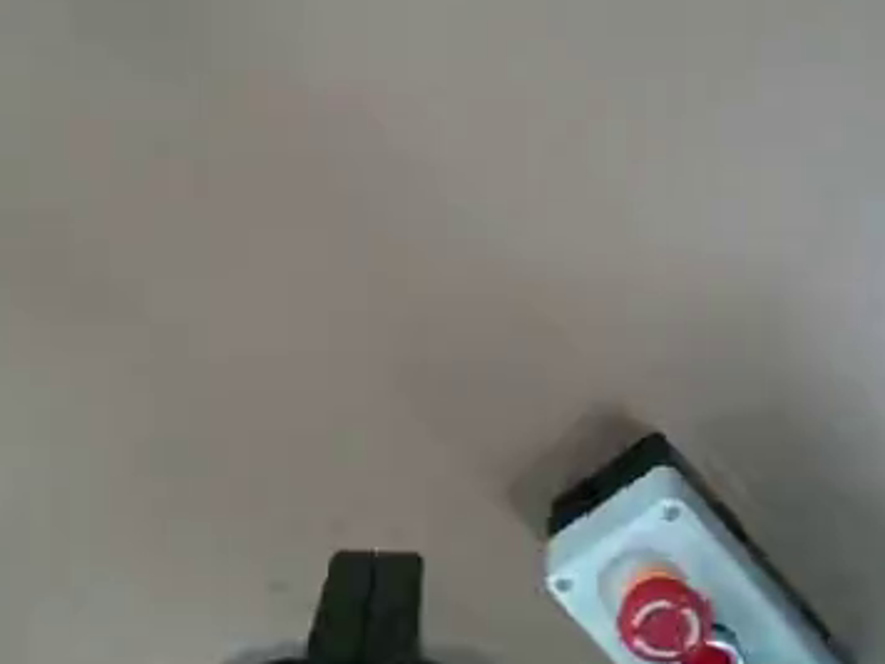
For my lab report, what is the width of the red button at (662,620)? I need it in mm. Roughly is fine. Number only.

35

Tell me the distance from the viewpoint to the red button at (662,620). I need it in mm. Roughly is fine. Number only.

390

